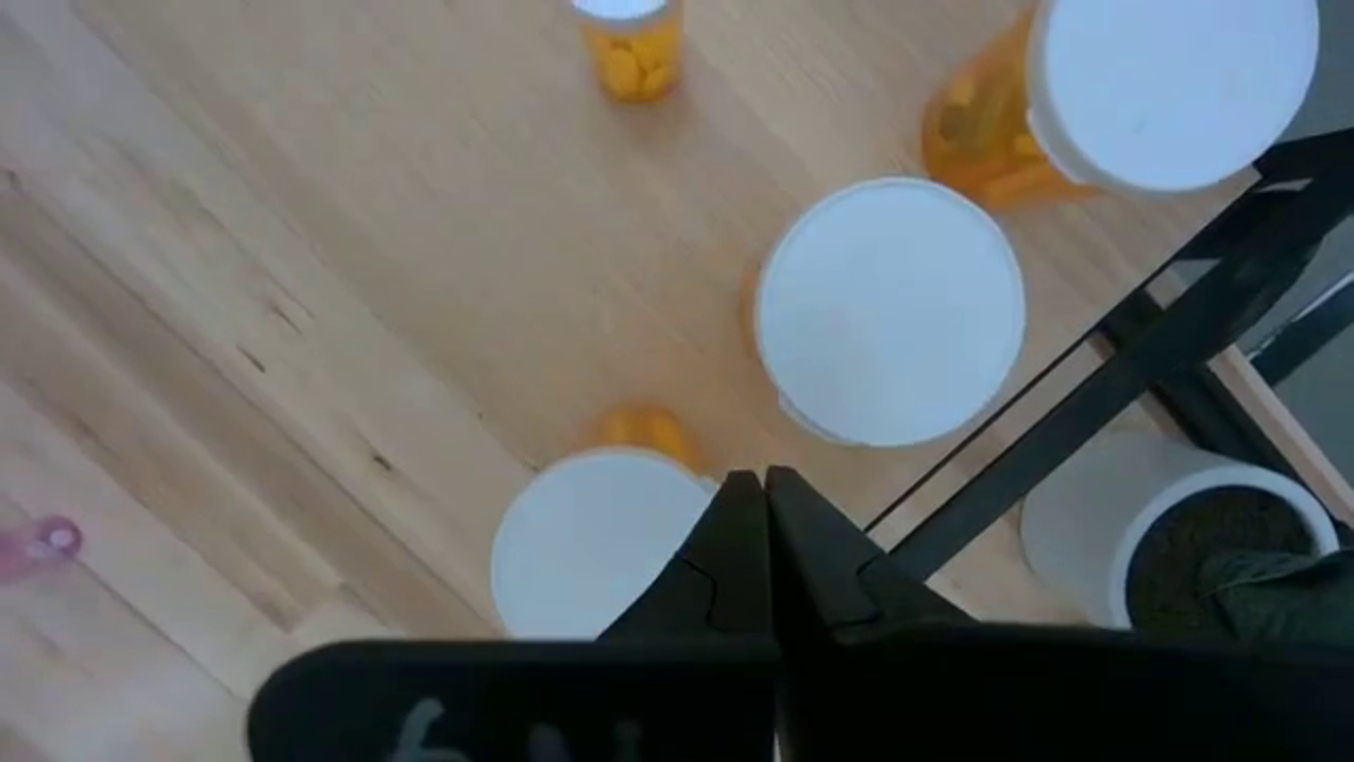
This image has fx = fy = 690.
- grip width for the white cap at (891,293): 4.4 centimetres
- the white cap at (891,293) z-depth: 11.0 centimetres
